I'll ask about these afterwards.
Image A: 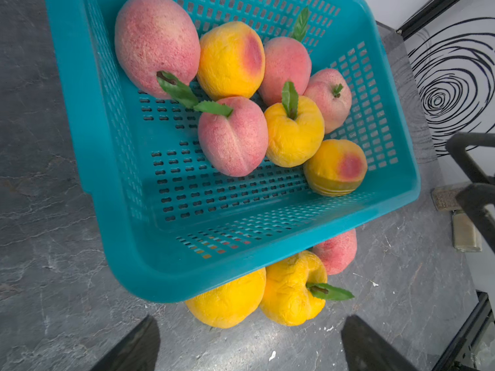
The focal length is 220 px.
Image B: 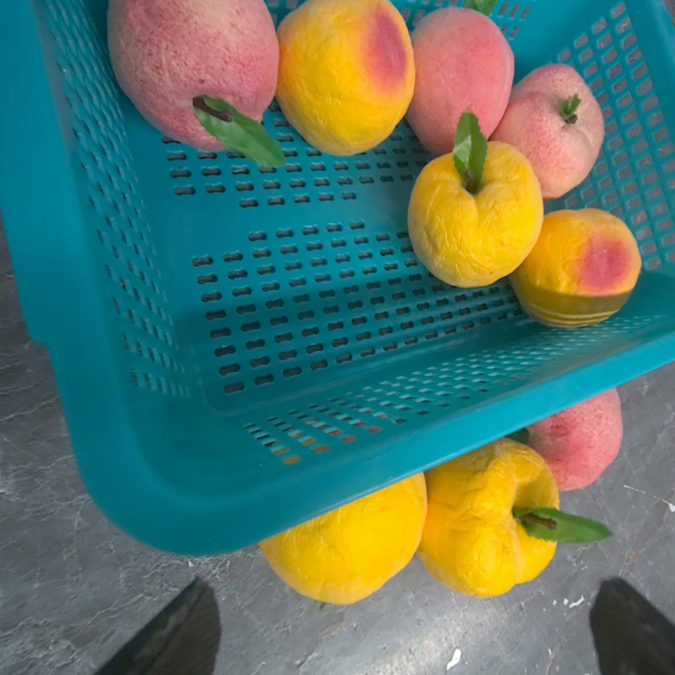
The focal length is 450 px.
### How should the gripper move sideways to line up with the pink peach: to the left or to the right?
left

